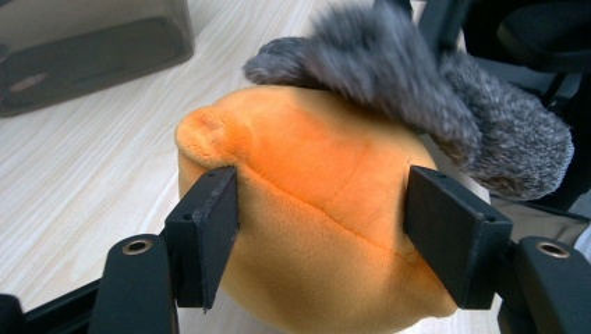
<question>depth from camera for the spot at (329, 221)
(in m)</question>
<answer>0.092</answer>
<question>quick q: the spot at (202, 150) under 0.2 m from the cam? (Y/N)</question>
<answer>Y</answer>
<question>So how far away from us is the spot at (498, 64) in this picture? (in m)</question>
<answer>1.213</answer>
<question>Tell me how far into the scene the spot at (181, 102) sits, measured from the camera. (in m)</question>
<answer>0.280</answer>
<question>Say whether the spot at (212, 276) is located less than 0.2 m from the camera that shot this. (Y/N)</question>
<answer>Y</answer>
